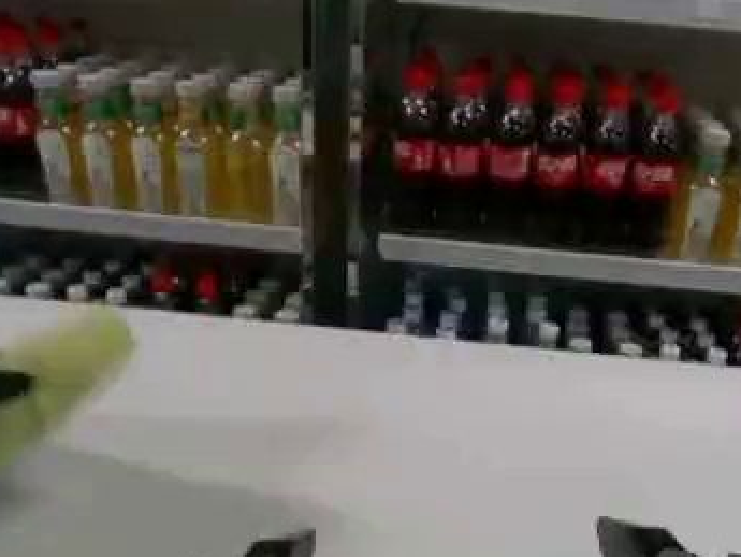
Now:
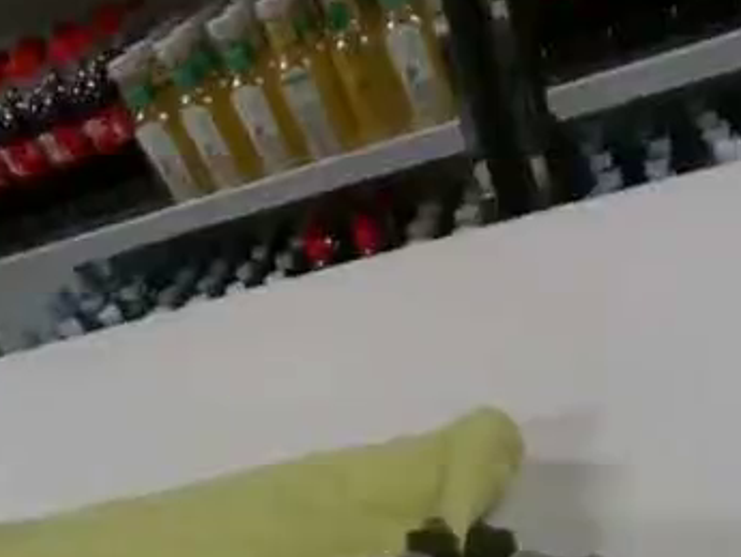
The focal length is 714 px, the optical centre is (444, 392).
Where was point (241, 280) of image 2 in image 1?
[86, 284]
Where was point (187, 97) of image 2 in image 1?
[93, 125]
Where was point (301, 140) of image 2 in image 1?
[177, 196]
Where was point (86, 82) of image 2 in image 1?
[7, 76]
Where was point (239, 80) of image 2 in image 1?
[143, 130]
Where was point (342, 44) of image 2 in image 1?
[236, 138]
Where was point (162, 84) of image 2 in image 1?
[74, 106]
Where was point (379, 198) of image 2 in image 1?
[229, 261]
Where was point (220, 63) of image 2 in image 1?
[130, 110]
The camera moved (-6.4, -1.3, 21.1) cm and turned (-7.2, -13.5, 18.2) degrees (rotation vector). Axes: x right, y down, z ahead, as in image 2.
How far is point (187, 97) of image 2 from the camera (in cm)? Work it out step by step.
Match in image 1: (93, 125)
Lens distortion: small
Corrected for the turn = (93, 125) rotated by (7.2, 13.5, -18.2) degrees = (197, 144)
Parallax in y = 144 - 97 = 47 px
Pixels from centre = 144 - 392 = -248 px
Depth = (focal length × move down - pixels from centre × move ahead) / parallax = (714 × (-1.3) - (-248) × 21.1) / 47 = (-928.2 - (-5232.8)) / 47 = 4304.6 / 47 = 91.6 cm
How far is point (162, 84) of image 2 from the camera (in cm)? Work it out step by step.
Match in image 1: (74, 106)
Lens distortion: small
Corrected for the turn = (74, 106) rotated by (7.2, 13.5, -18.2) degrees = (175, 133)
Parallax in y = 133 - 84 = 49 px
Pixels from centre = 133 - 392 = -259 px
Depth = (focal length × move down - pixels from centre × move ahead) / parallax = (714 × (-1.3) - (-259) × 21.1) / 49 = (-928.2 - (-5464.9)) / 49 = 4536.7 / 49 = 92.6 cm
